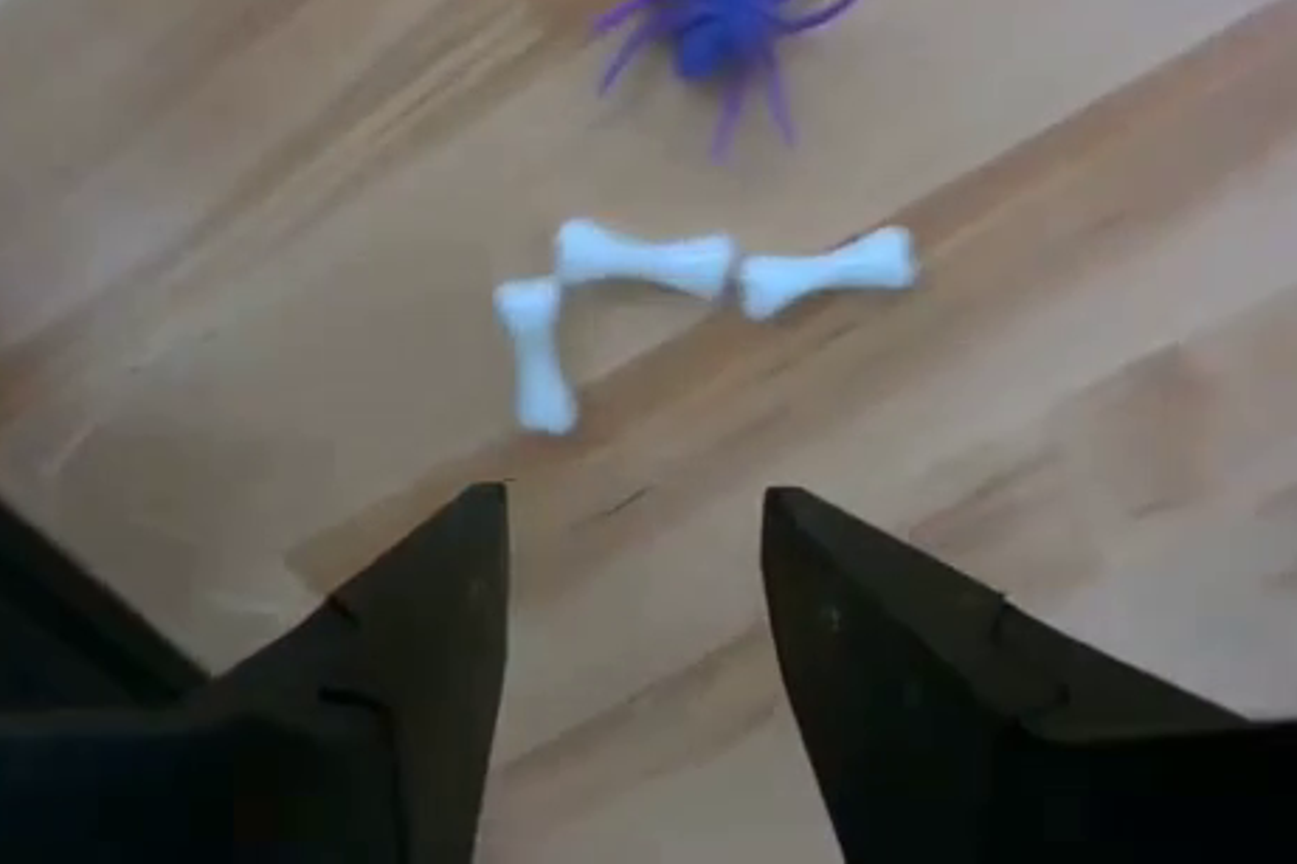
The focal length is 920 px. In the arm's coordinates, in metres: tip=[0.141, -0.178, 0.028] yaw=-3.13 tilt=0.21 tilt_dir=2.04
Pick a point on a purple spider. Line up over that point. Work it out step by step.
Purple spider: at (721, 9)
Going straight down, the gripper lands at: (598, 357)
Gap right in the picture ≈ 0.016 m
Gap up in the picture ≈ 0.052 m
Picture right, in the arm's axes = (cos(yaw), sin(yaw)) = (cos(-3.13), sin(-3.13)) = (-1.000, -0.012)
Picture up, in the arm's axes = (-sin(yaw), cos(yaw)) = (0.012, -1.000)
Move = gap right * picture right + gap up * picture up = 0.016 * (-1.000, -0.012) + 0.052 * (0.012, -1.000) = (-0.015, -0.052) m
Target = tip + move = (0.141, -0.178) + (-0.015, -0.052) = (0.126, -0.230) m
Length of the move = sqrt((-0.015)^2 + (-0.052)^2) = 0.054 m
Lined up before moving (within 0.02 m)? 0.054 >= 0.02, so no
